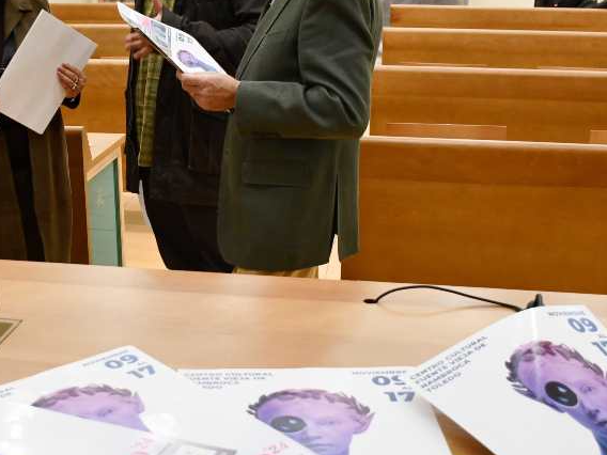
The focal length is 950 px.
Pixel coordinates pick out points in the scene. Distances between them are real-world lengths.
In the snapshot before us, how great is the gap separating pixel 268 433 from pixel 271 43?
1154 mm

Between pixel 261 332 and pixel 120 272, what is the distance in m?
0.35

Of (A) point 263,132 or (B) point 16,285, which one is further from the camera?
(A) point 263,132

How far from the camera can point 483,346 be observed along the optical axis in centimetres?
121

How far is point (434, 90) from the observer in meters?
3.85

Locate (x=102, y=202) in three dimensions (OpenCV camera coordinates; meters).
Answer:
(-0.72, -0.09, 3.36)

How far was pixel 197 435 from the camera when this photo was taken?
40.8 inches

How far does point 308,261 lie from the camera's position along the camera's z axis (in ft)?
6.92

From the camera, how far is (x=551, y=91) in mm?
3827

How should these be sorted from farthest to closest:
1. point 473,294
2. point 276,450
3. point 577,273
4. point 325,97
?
1. point 577,273
2. point 325,97
3. point 473,294
4. point 276,450

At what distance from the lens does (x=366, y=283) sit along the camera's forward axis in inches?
61.3

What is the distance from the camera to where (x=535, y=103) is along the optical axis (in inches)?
152

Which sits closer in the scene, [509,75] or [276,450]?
[276,450]

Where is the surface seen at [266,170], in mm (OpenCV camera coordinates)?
(-80, -122, 2034)

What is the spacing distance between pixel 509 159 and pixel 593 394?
1.39 m

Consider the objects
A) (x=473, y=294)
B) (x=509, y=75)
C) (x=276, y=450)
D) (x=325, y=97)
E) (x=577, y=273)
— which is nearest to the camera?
(x=276, y=450)

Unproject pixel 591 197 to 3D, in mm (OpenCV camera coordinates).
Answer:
(719, -78, 2497)

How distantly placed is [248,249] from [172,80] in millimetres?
723

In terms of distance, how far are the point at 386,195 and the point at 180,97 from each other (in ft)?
2.03

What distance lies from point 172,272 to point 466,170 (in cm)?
113

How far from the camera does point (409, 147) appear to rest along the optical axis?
8.14ft

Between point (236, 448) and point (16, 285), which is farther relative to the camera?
point (16, 285)

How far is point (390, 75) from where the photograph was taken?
3.83 meters
